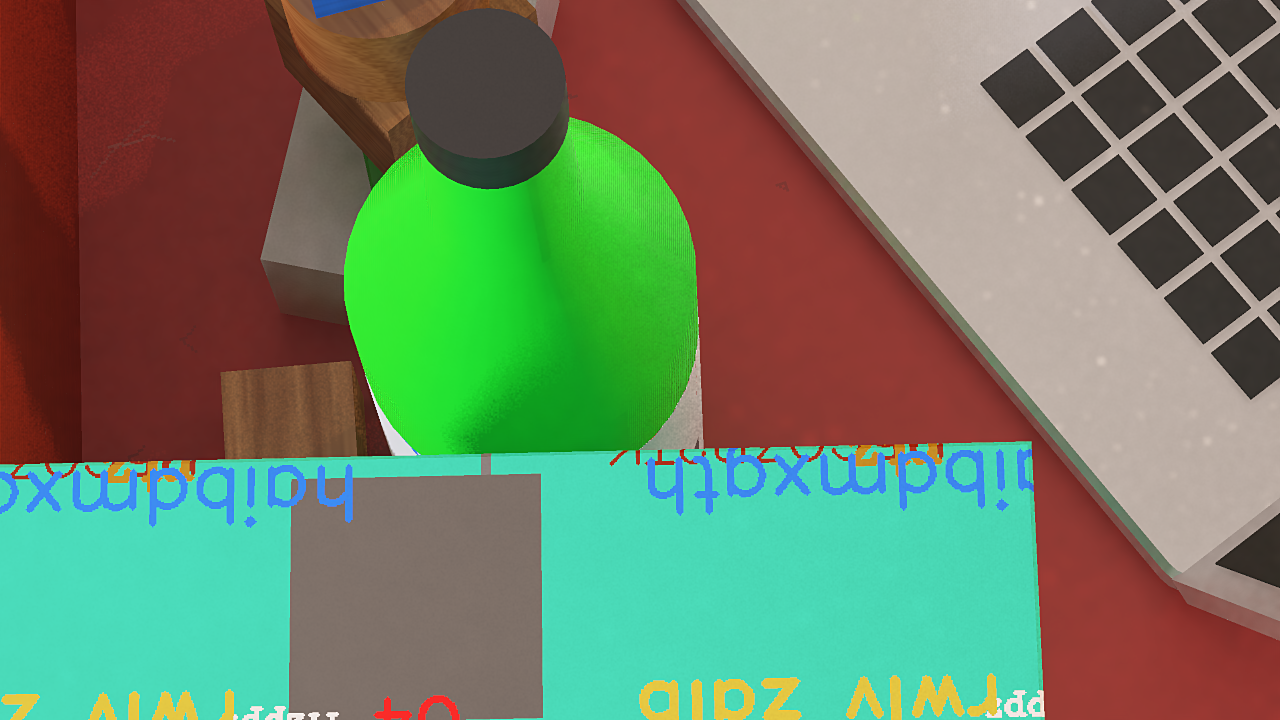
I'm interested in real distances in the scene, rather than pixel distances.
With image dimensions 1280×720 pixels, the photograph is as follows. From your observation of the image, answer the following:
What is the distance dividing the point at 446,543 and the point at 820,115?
14.17 inches

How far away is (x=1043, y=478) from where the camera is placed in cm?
100.1

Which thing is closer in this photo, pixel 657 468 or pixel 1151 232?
pixel 657 468

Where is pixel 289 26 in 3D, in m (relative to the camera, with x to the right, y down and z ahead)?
(-0.083, -0.079, 0.908)

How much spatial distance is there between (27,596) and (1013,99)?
41.1 centimetres

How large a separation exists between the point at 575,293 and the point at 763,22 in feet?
0.854

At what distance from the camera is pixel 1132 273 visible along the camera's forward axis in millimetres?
1005

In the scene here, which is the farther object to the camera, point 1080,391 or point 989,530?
point 1080,391

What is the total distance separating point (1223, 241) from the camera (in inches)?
39.62

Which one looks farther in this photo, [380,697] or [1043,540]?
[1043,540]

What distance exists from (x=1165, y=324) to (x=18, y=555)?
404 millimetres

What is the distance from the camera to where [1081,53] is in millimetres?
1022

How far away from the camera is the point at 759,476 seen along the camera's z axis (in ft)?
2.248

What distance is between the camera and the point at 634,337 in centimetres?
80.5

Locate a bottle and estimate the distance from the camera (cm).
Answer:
(520, 266), 77.0 cm

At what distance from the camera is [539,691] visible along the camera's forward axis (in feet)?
2.214

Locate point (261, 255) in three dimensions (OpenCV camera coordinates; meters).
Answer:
(-0.096, -0.027, 0.978)

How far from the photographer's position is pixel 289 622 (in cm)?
68.0
